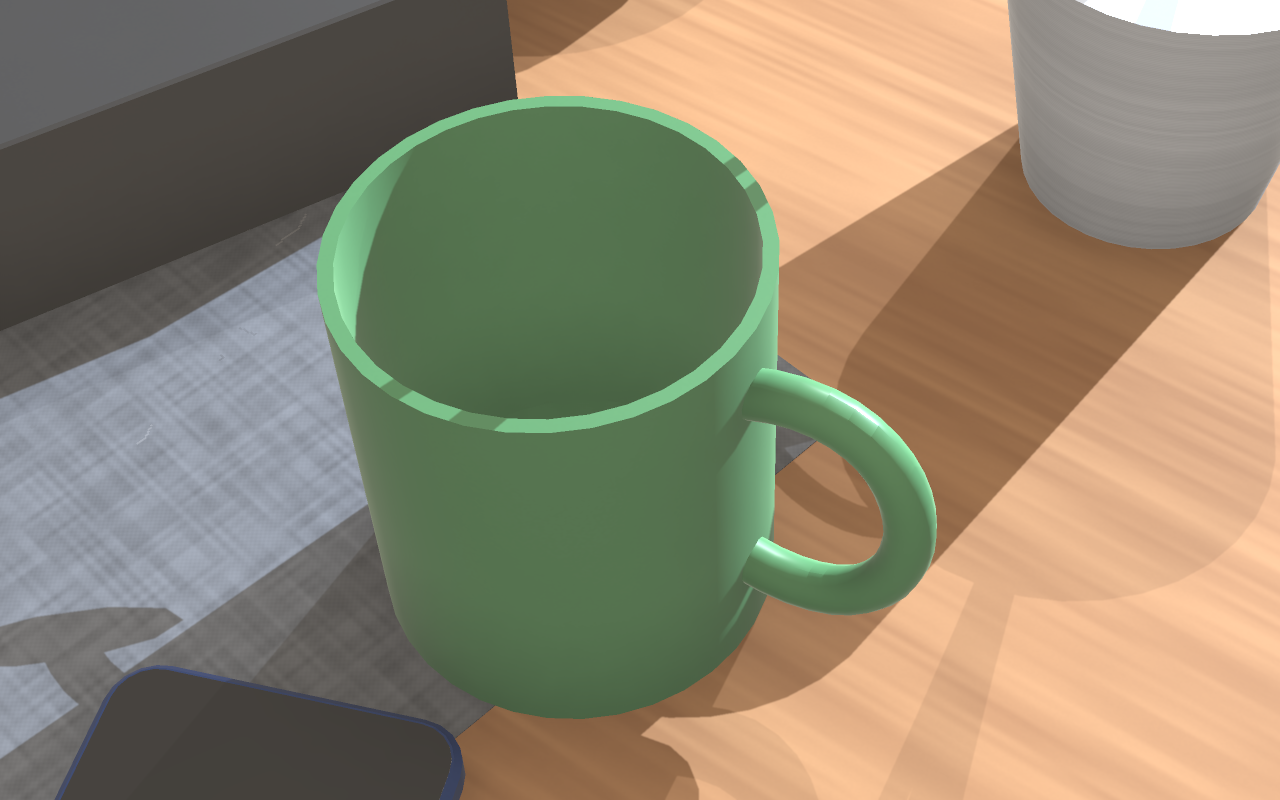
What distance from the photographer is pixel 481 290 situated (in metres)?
0.424

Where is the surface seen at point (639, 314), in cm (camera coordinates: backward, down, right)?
(-43.3, -1.8, 0.0)

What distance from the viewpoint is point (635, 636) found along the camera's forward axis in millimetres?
391

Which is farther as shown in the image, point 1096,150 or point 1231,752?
point 1096,150

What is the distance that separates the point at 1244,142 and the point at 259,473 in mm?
234

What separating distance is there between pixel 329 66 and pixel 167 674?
0.502ft

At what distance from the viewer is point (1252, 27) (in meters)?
0.421

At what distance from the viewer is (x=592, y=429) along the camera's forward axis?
0.340m

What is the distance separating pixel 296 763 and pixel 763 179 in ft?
0.640

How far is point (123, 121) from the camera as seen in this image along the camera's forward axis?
0.461 meters

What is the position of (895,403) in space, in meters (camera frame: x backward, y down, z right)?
(-0.461, 0.001, 0.058)

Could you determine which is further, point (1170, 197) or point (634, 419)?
point (1170, 197)

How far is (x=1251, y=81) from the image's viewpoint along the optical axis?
0.434 metres

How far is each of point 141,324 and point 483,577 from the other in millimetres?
150

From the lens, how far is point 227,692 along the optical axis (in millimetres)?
409

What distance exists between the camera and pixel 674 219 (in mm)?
404

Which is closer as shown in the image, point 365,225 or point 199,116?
point 365,225
